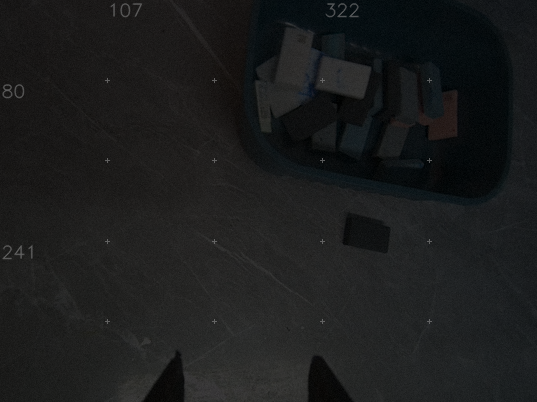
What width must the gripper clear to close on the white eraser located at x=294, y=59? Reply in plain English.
Roughly 0.025m.

